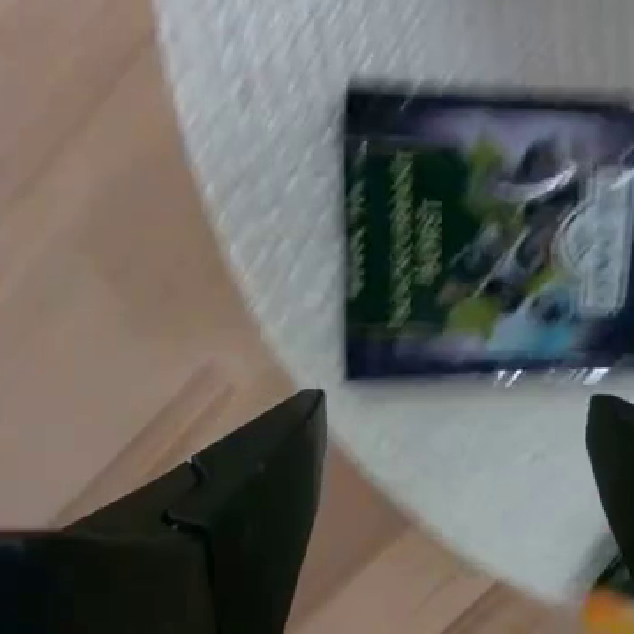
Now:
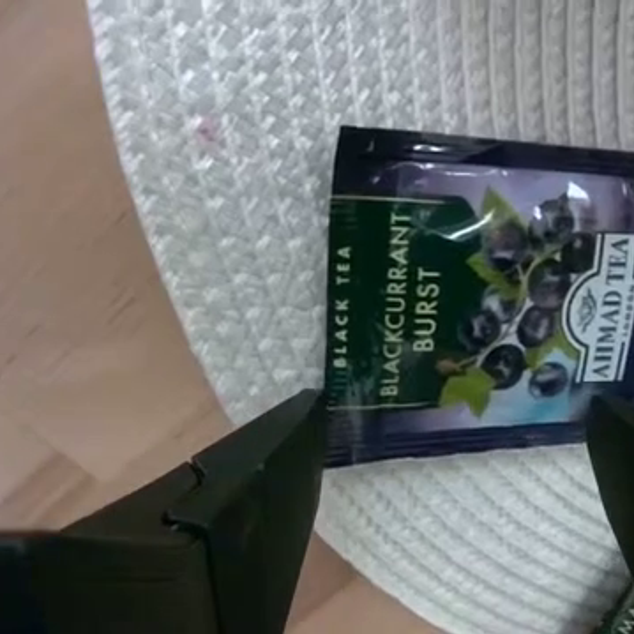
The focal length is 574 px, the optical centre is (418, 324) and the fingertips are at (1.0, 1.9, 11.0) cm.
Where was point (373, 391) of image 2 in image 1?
[388, 314]
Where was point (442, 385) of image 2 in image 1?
[448, 312]
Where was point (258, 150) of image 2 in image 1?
[286, 106]
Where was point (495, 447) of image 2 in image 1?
[504, 366]
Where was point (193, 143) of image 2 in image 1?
[234, 104]
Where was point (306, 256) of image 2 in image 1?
[327, 195]
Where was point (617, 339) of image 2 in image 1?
[615, 268]
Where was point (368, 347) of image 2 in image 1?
[382, 273]
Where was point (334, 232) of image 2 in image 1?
[349, 174]
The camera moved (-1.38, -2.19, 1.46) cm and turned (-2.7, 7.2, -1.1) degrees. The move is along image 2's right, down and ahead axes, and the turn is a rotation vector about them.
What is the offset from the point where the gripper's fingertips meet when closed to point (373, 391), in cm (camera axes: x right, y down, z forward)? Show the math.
In image 1: (388, 314)
Lens distortion: small
With the camera's turn undone = (388, 314) rotated by (2.7, -7.2, 1.1) degrees = (315, 285)
Parallax in y = 285 - 391 = -106 px
Pixels from centre = 285 - 324 = -39 px
Depth = (focal length * move down - pixels from centre * move ahead) / parallax = (574 * (-2.19) - (-39) * 1.46) / (-106) = (-1257.06 - (-56.94)) / (-106) = -1200.12 / (-106) = 11.3 cm
Right of the camera = (x - centre x) * depth / focal length = (373 - 418) * 11.3 / 574 = -0.9 cm
Down from the camera = (y - centre y) * depth / focal length = (391 - 324) * 11.3 / 574 = 1.3 cm
From the fingertips = (right, down, depth) - fingertips = (-0.9, 1.3, 11.3) - (1.0, 1.9, 11.0) = (-1.9, -0.6, 0.3) cm
Would the fingertips close on that exact spot? maybe
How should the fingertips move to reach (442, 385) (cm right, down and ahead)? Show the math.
In image 1: (448, 312)
Lens distortion: small
With the camera's turn undone = (448, 312) rotated by (2.7, -7.2, 1.1) degrees = (376, 285)
Parallax in y = 285 - 385 = -100 px
Pixels from centre = 285 - 324 = -39 px
Depth = (focal length * move down - pixels from centre * move ahead) / parallax = (574 * (-2.19) - (-39) * 1.46) / (-100) = (-1257.06 - (-56.94)) / (-100) = -1200.12 / (-100) = 12.0 cm
Right of the camera = (x - centre x) * depth / focal length = (442 - 418) * 12.0 / 574 = 0.5 cm
Down from the camera = (y - centre y) * depth / focal length = (385 - 324) * 12.0 / 574 = 1.3 cm
From the fingertips = (right, down, depth) - fingertips = (0.5, 1.3, 12.0) - (1.0, 1.9, 11.0) = (-0.5, -0.6, 1.0) cm
Would the fingertips close on that exact spot? maybe
